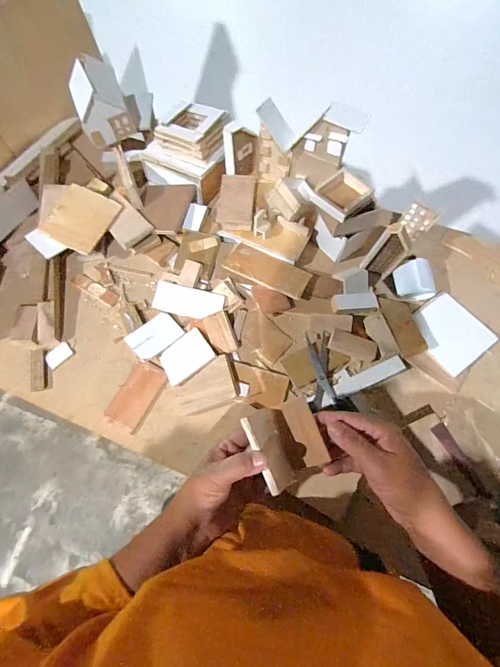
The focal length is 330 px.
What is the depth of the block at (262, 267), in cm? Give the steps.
Endpoints: (228, 254), (306, 288)
Physical size: about 13.7 cm
Size in pixels = sqrt((306 - 228)^2 + (288 - 254)^2) = 85 px
Depth = focal length * physical size / size in pixels = 330 * 13.7 / 85 = 53.2 cm
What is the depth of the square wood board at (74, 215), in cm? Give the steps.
Endpoints: (43, 189), (114, 221)
Physical size: about 12.9 cm
Size in pixels = sqrt((114 - 43)^2 + (221 - 189)^2) = 78 px
Depth = focal length * physical size / size in pixels = 330 * 12.9 / 78 = 54.6 cm
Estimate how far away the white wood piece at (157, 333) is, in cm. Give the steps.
Endpoints: (133, 352), (176, 321)
Physical size: about 8.1 cm
Size in pixels = sqrt((176 - 133)^2 + (352 - 321)^2) = 53 px
Depth = focal length * physical size / size in pixels = 330 * 8.1 / 53 = 50.4 cm
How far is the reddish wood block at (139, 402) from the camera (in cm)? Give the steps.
Endpoints: (157, 366), (117, 426)
Physical size: about 10.5 cm
Size in pixels = sqrt((157 - 117)^2 + (426 - 366)^2) = 72 px
Depth = focal length * physical size / size in pixels = 330 * 10.5 / 72 = 48.1 cm
